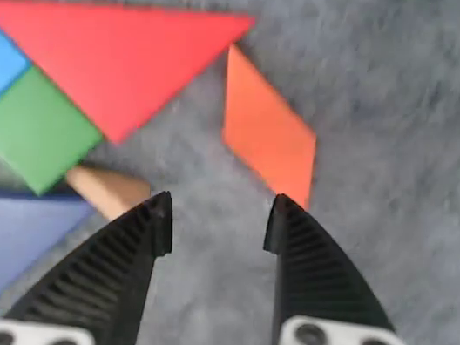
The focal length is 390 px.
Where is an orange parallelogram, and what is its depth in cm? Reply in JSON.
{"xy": [270, 133], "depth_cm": 15.8}
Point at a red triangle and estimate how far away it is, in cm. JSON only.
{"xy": [115, 55], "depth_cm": 14.8}
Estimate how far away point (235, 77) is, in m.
0.15
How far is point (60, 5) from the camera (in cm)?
14.4
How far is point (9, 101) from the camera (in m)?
0.15
